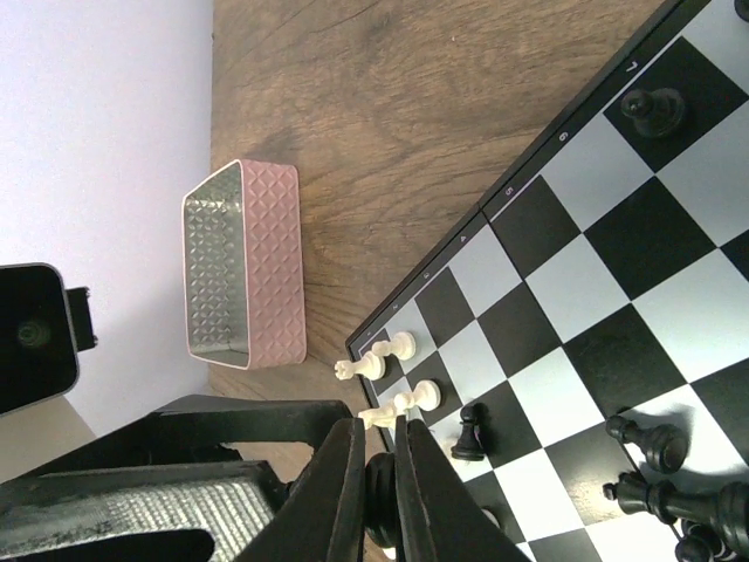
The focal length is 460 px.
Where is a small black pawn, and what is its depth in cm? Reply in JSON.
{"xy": [466, 450], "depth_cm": 20.9}
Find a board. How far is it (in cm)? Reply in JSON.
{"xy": [583, 299], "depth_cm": 17.6}
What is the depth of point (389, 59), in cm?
29.2
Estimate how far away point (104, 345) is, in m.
0.571
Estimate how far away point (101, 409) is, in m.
0.575
